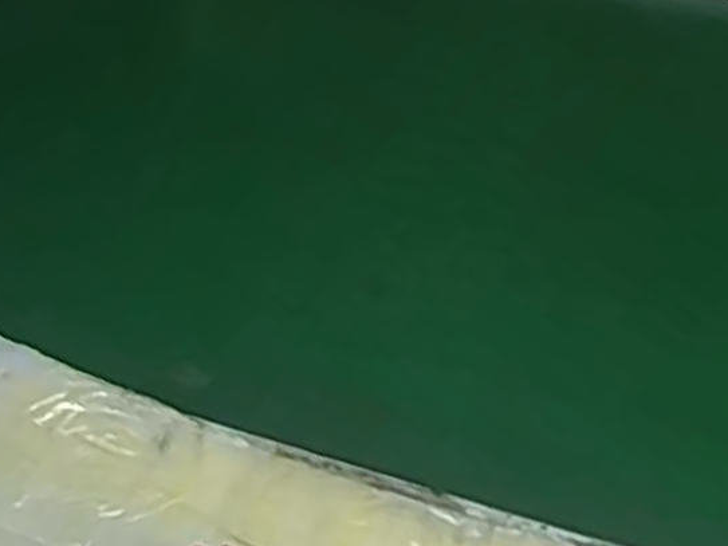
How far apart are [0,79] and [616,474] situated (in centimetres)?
51.1

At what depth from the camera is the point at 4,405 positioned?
536 millimetres

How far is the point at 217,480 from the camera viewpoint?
1.753 ft

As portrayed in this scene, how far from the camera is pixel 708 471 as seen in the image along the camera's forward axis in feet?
2.542

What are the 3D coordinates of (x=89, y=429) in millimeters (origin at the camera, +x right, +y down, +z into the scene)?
(-146, 84, 534)

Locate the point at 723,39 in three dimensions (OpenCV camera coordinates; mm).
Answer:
(236, -158, 758)

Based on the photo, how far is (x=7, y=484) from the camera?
0.516 meters

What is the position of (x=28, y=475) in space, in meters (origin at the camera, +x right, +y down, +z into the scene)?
(-0.174, 0.106, 0.520)

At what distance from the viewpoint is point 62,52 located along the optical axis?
2.223ft

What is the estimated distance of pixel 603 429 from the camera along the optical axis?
788 mm

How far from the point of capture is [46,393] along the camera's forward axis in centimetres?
54.2

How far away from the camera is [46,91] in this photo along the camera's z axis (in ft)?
2.213

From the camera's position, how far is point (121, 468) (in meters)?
0.528
